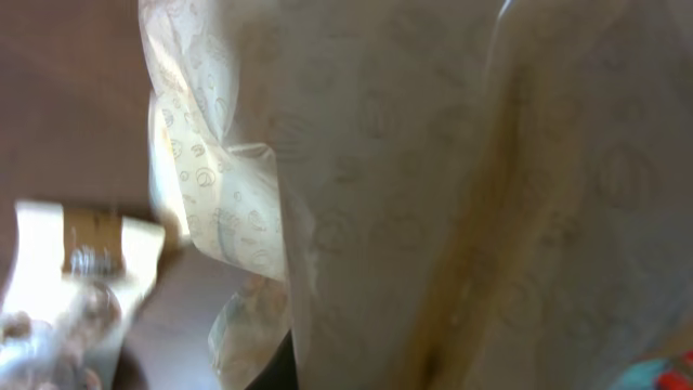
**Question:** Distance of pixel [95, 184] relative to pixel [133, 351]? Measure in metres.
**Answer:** 0.177 m.

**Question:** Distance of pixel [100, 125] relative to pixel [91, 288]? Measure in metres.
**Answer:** 0.180 m.

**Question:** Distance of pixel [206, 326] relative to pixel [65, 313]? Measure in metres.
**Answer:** 0.127 m.

